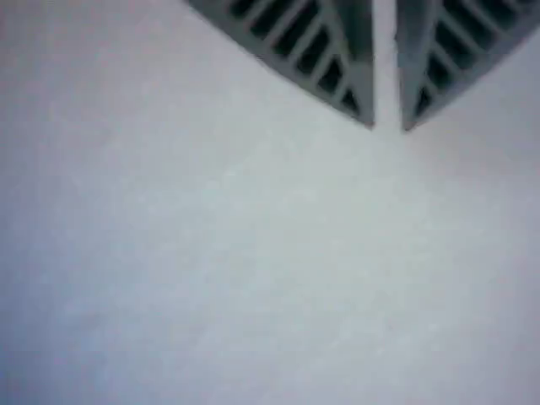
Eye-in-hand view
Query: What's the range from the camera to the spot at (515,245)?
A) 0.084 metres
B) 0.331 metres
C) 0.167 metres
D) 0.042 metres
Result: C
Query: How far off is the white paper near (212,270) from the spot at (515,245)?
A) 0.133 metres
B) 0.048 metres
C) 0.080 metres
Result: A
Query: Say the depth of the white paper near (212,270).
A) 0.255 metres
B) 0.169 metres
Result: B
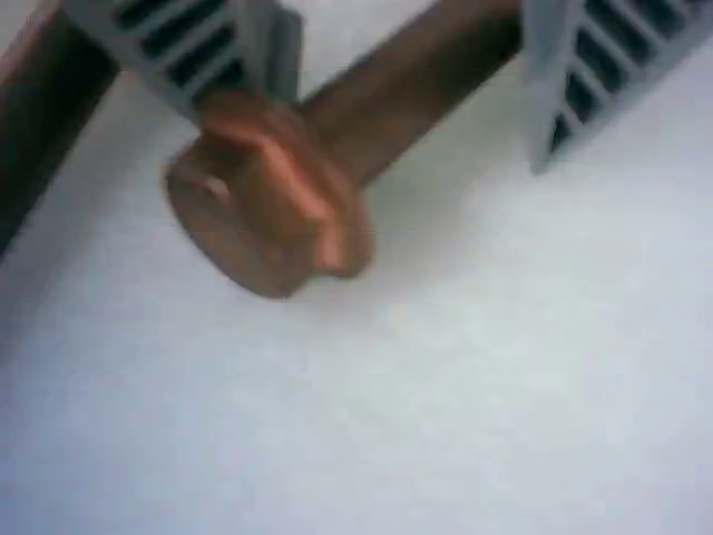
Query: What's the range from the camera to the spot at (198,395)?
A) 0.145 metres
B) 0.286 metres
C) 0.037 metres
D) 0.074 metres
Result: A
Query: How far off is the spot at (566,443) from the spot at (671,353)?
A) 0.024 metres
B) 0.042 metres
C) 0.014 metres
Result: B
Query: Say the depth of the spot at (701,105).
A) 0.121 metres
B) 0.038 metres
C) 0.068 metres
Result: A
